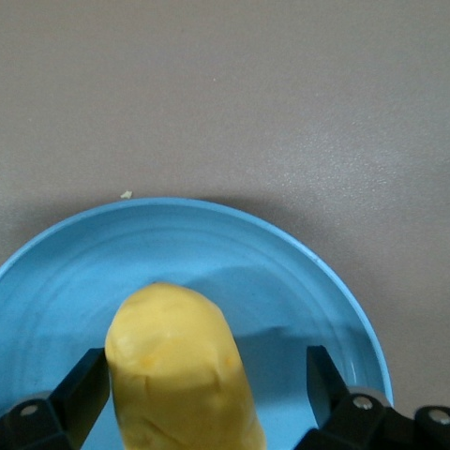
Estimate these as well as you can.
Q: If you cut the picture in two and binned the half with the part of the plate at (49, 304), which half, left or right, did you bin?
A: left
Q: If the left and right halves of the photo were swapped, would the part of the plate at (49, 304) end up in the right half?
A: yes
